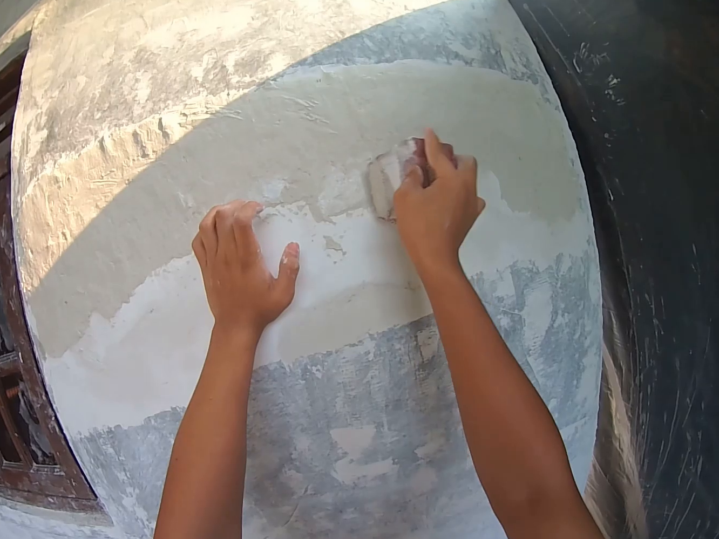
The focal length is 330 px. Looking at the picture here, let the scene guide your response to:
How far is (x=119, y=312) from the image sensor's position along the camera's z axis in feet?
1.075

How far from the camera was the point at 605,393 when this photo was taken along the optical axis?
592 mm

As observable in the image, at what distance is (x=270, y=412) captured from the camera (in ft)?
1.195

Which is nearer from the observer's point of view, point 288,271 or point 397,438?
point 288,271

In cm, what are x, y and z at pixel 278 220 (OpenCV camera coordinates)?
(-9.1, -5.6, 36.4)

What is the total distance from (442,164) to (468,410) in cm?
22.4

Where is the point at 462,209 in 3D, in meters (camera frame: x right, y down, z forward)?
(0.095, -0.056, 0.291)

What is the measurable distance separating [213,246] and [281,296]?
0.087 metres

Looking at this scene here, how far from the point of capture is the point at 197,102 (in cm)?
34.1

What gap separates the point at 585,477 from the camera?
459 millimetres

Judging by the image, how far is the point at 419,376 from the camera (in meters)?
0.397

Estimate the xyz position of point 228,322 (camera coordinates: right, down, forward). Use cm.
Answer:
(-13.2, 5.2, 31.3)

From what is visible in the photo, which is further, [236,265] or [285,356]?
[285,356]

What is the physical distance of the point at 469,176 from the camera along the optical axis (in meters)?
0.305

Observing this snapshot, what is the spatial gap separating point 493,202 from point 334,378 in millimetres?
304

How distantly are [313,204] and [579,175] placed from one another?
421mm

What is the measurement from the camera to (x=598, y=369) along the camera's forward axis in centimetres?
45.3

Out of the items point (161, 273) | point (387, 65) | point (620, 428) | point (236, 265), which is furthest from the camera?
point (620, 428)

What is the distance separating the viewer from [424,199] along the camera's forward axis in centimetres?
29.1

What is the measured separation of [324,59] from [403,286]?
30.9 centimetres

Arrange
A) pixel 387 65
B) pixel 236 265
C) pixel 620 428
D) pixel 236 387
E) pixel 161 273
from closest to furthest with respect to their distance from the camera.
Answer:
1. pixel 236 387
2. pixel 236 265
3. pixel 161 273
4. pixel 387 65
5. pixel 620 428

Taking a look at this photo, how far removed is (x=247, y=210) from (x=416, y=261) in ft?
0.535
